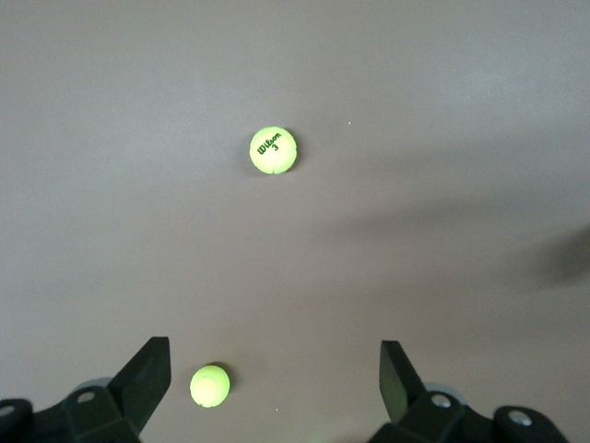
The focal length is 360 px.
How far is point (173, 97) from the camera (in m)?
0.547
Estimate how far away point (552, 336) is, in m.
0.622
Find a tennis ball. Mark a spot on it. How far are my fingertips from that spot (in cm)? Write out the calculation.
Where the fingertips would meet: pixel (275, 360), depth: about 16.4 cm
Tennis ball: pixel (273, 147), depth: about 50.1 cm
Forward = object depth - fingertip depth = 50.1 - 16.4 = 33.7 cm
Right of the fingertips: about -2.4 cm
Down from the fingertips: about -17.2 cm
Straight-line distance = sqrt(forward^2 + right^2 + down^2) = sqrt(33.7^2 + (-2.4)^2 + (-17.2)^2) = 37.9 cm
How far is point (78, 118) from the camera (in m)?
0.557
